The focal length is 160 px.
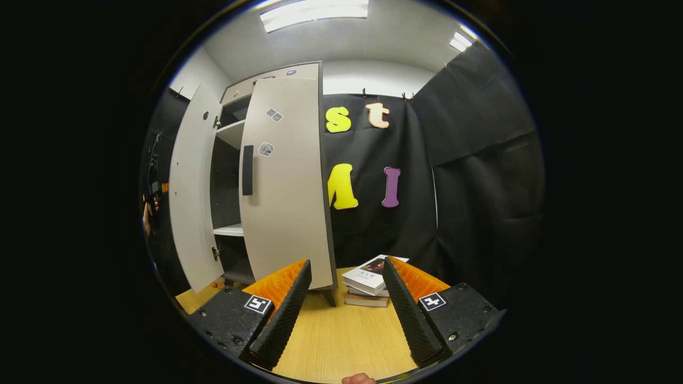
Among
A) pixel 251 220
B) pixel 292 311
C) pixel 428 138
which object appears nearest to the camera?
pixel 292 311

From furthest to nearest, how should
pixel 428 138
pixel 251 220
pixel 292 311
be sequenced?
pixel 428 138, pixel 251 220, pixel 292 311

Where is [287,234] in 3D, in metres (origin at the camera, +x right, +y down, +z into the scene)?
(-0.143, 0.090, 0.405)

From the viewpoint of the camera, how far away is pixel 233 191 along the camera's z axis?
0.64 m

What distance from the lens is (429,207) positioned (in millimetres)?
1038

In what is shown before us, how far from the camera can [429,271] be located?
1.05m

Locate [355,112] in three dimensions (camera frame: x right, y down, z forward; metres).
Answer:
(0.098, -0.748, 0.962)

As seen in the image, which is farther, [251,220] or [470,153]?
[470,153]

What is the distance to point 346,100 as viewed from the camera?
37.36 inches

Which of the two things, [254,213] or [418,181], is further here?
[418,181]

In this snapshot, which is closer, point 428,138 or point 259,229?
point 259,229

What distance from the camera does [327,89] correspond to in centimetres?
94.4

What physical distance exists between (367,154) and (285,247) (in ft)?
2.66

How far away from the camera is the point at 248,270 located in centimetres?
50.8

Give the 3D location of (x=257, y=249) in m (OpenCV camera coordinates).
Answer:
(-0.237, 0.141, 0.390)

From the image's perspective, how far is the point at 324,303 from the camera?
455mm

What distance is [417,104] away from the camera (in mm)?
940

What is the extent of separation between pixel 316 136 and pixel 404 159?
81.0 centimetres

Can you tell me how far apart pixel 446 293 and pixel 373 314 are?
447mm

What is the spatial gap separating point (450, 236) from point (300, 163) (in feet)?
3.47

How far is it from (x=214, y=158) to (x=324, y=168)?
0.46 meters

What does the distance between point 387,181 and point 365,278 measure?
0.73m

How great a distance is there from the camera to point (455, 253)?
84.0 centimetres
